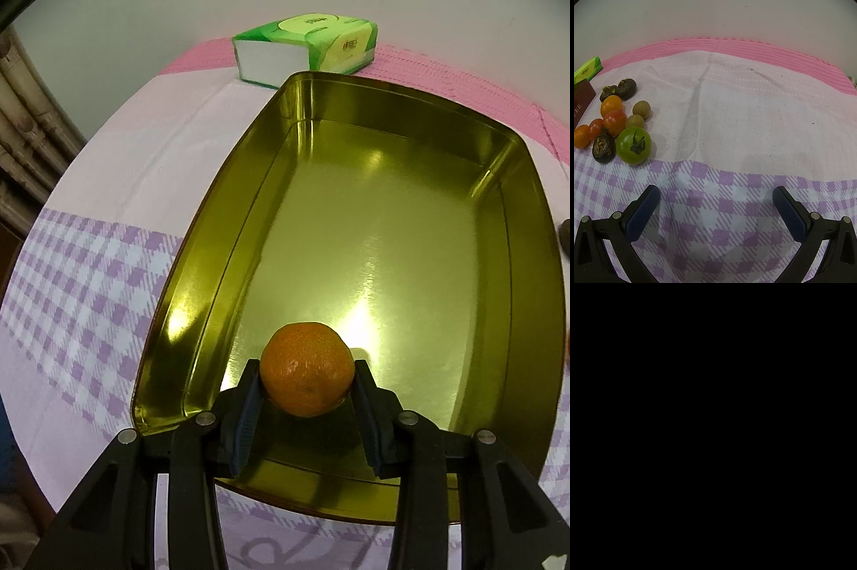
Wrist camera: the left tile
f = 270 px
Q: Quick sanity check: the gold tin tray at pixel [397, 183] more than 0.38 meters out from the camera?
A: No
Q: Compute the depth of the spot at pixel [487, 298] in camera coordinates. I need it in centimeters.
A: 12.9
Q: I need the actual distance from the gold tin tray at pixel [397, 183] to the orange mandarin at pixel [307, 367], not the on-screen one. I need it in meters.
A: 0.136
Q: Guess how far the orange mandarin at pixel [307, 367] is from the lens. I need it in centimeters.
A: 9.6
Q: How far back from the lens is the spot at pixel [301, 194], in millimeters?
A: 164
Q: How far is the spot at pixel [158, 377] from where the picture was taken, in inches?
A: 4.1
